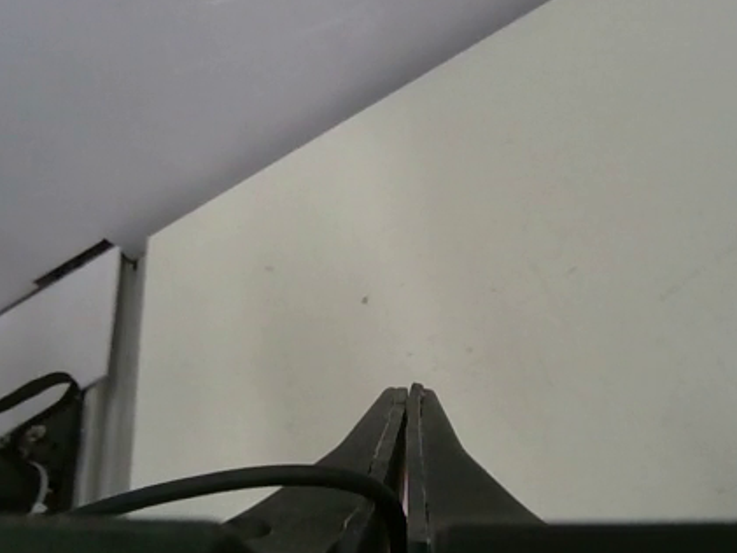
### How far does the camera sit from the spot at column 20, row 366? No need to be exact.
Around 70 centimetres.

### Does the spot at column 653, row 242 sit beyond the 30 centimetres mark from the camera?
Yes.

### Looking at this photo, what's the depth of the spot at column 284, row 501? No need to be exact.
Around 9 centimetres.

